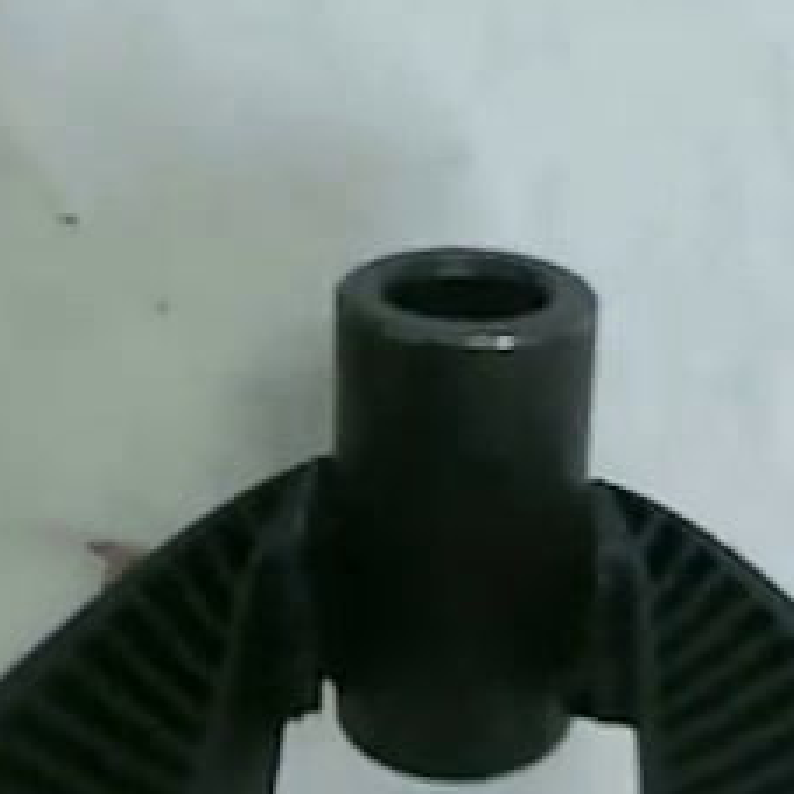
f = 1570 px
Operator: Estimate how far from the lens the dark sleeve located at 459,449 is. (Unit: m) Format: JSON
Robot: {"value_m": 0.110}
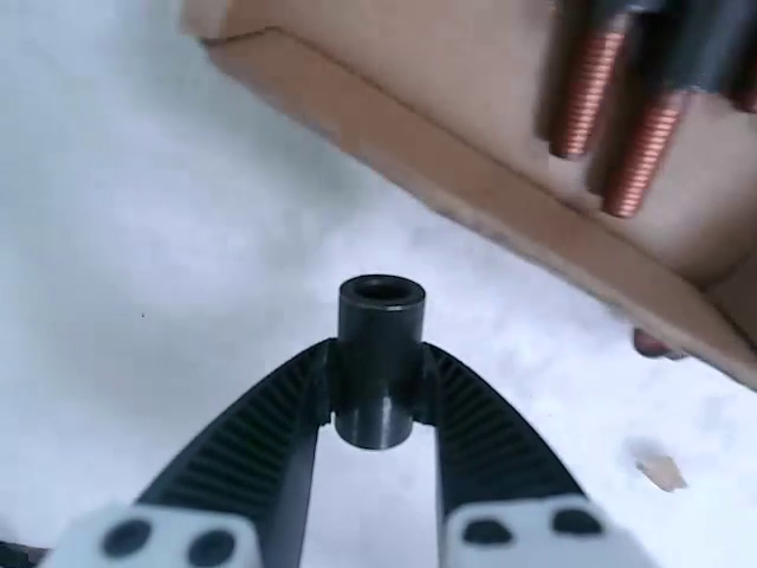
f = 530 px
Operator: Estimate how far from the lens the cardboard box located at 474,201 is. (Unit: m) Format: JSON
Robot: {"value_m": 0.108}
